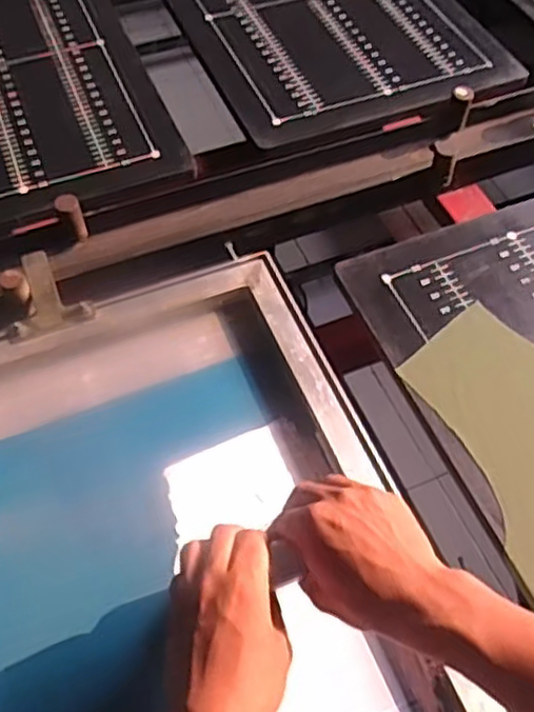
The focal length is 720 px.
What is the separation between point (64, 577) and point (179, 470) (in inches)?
4.91

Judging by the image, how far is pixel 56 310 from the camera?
69.7 cm

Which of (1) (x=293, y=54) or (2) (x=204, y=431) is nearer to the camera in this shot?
(2) (x=204, y=431)

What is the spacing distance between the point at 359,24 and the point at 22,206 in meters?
0.53

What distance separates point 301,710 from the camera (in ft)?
1.78

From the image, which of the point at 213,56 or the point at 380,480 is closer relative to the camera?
the point at 380,480

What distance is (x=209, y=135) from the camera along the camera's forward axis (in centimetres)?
87.4

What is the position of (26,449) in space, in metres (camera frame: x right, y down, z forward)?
(-0.213, 0.082, 0.648)

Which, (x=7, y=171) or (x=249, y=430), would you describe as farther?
(x=7, y=171)

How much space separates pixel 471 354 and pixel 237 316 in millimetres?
230

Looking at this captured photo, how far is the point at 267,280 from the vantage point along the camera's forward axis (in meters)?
0.72

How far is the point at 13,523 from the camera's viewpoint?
61.6 cm

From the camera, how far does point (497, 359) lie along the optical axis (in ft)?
2.31

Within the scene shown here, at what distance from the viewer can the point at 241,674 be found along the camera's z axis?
42.8 cm

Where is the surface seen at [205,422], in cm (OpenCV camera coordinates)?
(-5.5, 6.0, 65.9)

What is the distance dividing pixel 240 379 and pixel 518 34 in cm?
74.0

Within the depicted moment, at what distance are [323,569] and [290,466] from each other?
0.18 meters

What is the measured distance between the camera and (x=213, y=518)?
0.62m

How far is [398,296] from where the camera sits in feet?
2.45

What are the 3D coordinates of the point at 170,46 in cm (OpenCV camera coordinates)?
(-13.3, -42.4, 97.1)

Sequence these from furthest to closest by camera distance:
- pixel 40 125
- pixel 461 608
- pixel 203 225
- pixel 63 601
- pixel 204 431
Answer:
pixel 40 125
pixel 203 225
pixel 204 431
pixel 63 601
pixel 461 608

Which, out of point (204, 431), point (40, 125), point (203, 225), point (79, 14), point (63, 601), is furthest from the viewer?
point (79, 14)

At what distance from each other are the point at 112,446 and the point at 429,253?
38.2 cm
